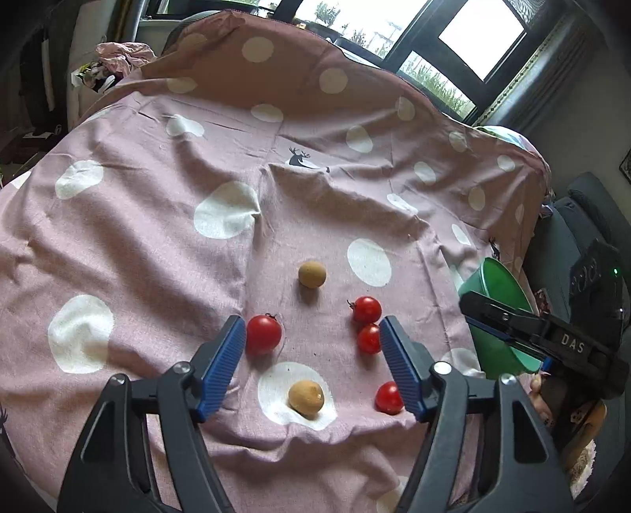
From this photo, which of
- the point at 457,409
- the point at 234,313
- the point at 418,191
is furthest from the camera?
the point at 418,191

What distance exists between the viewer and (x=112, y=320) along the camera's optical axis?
12.9 cm

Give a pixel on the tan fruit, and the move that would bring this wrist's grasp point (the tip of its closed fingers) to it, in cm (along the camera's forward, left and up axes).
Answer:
[306, 397], offset (2.1, 0.7, -6.4)

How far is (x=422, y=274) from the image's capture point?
31.6 cm

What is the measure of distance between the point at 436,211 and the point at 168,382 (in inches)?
22.21

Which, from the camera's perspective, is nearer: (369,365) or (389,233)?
(369,365)

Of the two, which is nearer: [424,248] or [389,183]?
[424,248]

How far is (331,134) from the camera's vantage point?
432mm

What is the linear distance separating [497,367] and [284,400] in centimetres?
27.6

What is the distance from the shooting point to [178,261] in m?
0.170

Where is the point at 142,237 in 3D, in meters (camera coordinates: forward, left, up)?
(0.163, 0.145, 0.017)

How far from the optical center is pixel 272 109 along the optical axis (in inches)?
16.76

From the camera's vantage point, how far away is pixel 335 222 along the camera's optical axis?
30.8cm

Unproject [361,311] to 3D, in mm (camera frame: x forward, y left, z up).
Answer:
(227, -43, -51)

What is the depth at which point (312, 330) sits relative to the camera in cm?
21.3

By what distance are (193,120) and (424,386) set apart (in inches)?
16.70

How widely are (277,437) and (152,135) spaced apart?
1.219 feet

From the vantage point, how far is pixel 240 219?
0.211 m
